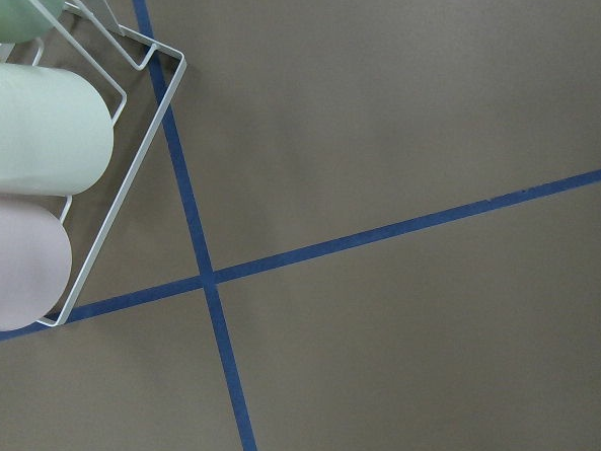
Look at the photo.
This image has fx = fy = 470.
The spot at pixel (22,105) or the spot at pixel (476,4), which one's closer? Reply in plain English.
The spot at pixel (22,105), by the look of it.
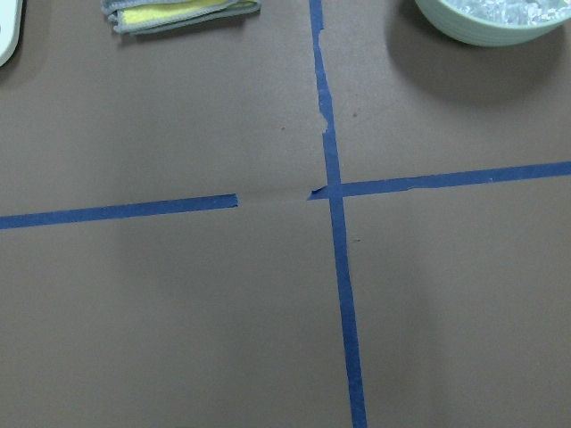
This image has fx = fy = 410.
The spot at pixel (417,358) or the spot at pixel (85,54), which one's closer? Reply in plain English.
The spot at pixel (417,358), by the look of it.
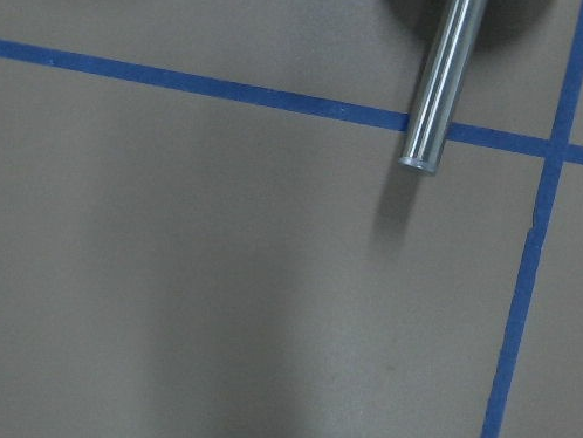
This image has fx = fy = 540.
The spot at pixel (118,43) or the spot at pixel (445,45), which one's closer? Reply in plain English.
The spot at pixel (445,45), by the look of it.
